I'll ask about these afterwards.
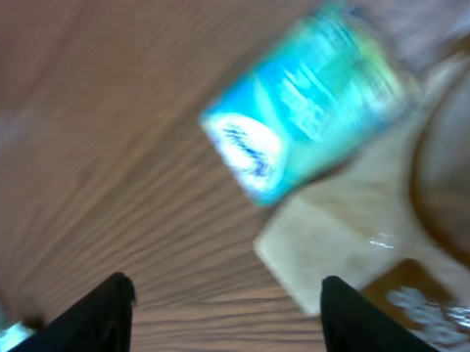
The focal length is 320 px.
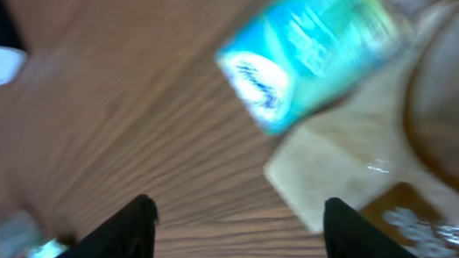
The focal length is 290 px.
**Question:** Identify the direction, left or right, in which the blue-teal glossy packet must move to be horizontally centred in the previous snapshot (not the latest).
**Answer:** left

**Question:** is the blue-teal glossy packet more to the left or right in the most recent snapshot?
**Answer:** right

